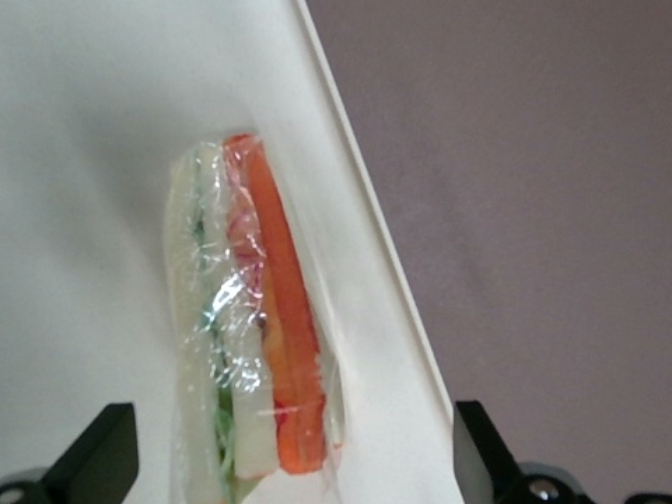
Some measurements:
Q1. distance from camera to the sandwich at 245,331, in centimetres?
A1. approx. 19 cm

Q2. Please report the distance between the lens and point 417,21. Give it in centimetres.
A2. approx. 24 cm

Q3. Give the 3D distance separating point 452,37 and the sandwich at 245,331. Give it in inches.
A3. approx. 6 in

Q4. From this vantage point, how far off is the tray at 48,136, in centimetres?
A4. approx. 23 cm

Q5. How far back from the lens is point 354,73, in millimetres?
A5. approx. 238 mm

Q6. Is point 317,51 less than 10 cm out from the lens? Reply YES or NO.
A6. NO

